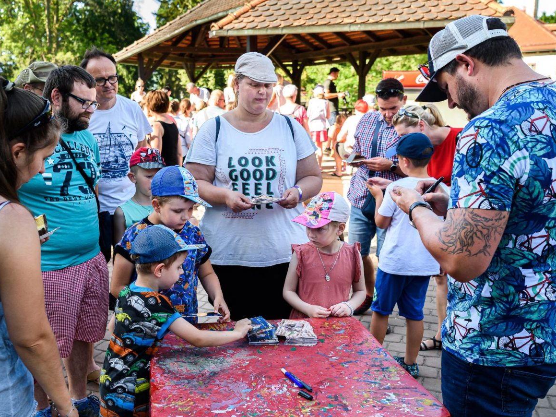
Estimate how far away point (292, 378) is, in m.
1.826
